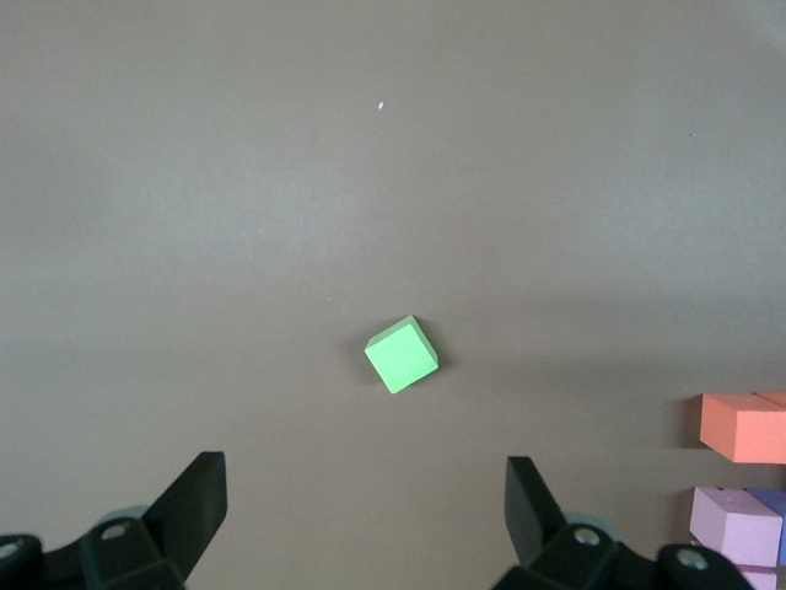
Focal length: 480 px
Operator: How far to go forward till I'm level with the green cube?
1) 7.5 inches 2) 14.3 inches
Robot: 2) 14.3 inches
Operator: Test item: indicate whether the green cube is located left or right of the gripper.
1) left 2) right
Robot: 2) right
